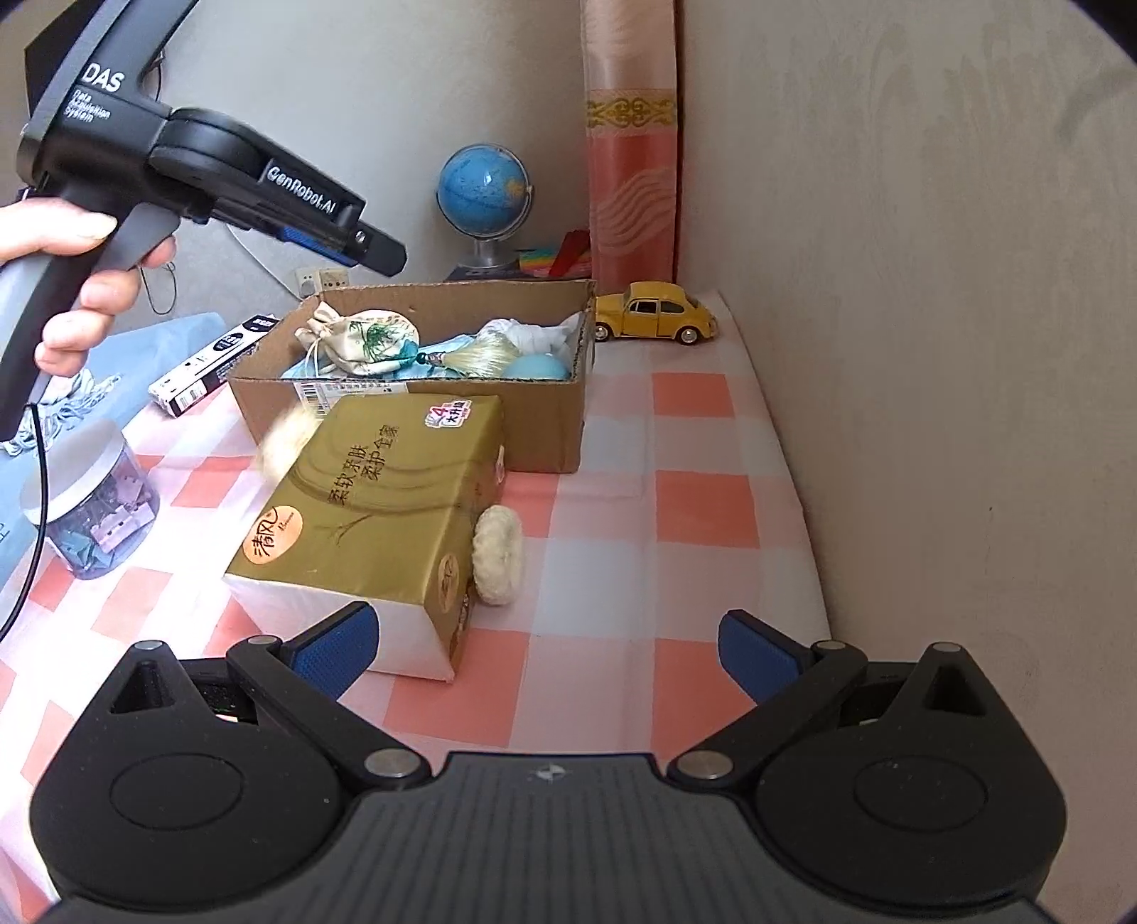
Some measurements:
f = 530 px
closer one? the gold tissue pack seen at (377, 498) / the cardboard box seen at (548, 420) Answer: the gold tissue pack
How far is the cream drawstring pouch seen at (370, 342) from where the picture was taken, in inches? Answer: 12.8 in
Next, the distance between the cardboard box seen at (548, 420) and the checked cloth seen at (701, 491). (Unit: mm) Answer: 95 mm
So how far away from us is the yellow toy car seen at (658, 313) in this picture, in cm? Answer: 41.5 cm
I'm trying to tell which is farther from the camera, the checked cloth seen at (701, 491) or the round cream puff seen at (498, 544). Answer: the checked cloth
